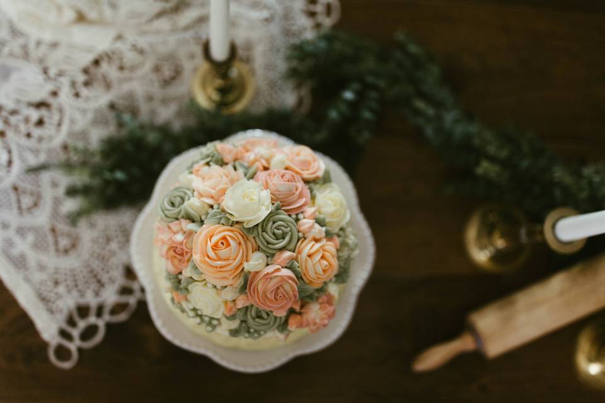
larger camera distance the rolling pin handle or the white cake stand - The rolling pin handle.
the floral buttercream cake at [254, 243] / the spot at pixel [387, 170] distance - 0.36 m.
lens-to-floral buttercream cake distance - 0.70 m.
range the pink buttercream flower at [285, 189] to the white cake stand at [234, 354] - 0.21 m.
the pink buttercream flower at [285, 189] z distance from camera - 0.71 m.
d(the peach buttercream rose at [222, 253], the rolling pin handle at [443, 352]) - 0.39 m.
